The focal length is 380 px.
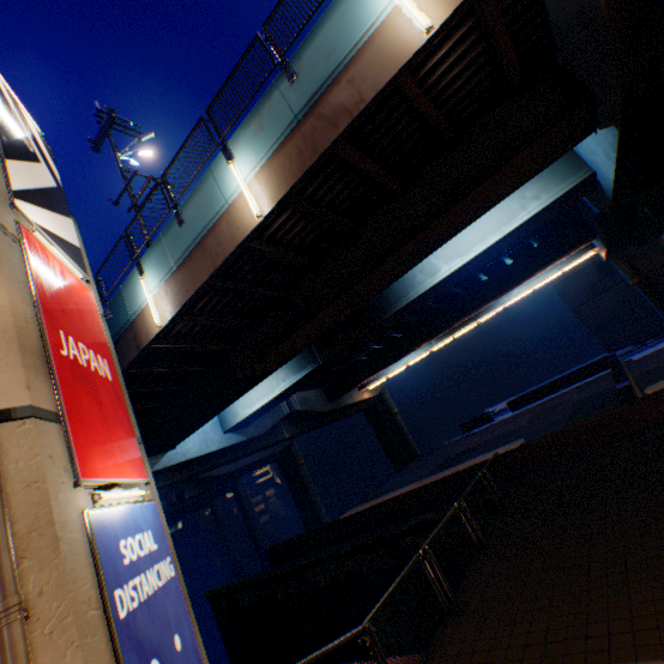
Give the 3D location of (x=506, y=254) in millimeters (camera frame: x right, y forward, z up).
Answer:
(10561, 23749, 4797)

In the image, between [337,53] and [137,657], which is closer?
[137,657]

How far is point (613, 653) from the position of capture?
5178mm

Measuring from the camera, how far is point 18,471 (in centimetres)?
406

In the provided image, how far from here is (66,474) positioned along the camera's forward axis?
4.63m

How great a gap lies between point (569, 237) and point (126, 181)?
23.4m

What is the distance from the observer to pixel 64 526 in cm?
420

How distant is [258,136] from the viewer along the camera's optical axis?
9.12 metres

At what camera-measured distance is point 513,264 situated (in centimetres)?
2452

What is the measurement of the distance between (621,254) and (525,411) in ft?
45.4

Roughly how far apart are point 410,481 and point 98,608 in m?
23.8

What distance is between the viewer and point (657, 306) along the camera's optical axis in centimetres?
2891

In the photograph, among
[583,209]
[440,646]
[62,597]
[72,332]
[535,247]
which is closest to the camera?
[62,597]

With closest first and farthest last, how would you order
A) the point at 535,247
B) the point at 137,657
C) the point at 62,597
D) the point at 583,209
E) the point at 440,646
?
the point at 62,597 < the point at 137,657 < the point at 440,646 < the point at 583,209 < the point at 535,247

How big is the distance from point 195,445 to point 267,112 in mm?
18223

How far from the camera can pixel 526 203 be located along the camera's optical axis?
13982mm

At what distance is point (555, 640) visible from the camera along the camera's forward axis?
587cm

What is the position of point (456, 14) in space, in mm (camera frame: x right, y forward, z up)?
(2185, 6619, 5637)

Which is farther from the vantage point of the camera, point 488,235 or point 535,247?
point 535,247

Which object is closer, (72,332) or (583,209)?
(72,332)

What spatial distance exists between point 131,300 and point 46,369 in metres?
8.11

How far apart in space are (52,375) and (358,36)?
27.2 ft

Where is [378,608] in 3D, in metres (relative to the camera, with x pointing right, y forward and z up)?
(0.74, 6.69, -4.57)
